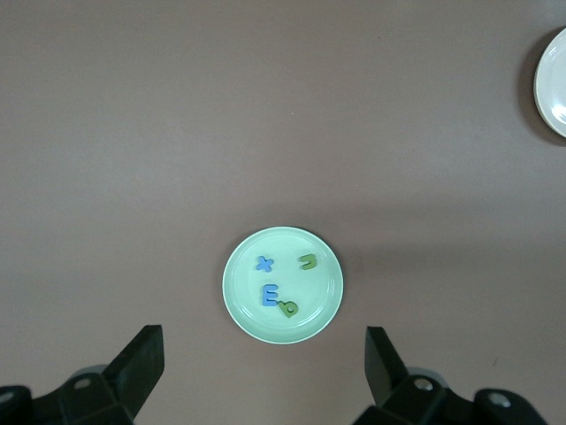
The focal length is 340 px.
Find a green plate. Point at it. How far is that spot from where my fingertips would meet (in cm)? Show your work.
Where the fingertips would meet: pixel (264, 346), depth: about 16.4 cm
Green plate: pixel (284, 281), depth: about 58.9 cm
Ahead = object depth - fingertip depth = 58.9 - 16.4 = 42.5 cm
Right of the fingertips: about 0.8 cm
Down from the fingertips: about 4.9 cm
Total distance = sqrt(ahead^2 + right^2 + down^2) = sqrt(42.5^2 + 0.8^2 + 4.9^2) = 42.8 cm
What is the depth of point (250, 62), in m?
0.560
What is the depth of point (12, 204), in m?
0.571
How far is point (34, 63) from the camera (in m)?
0.552
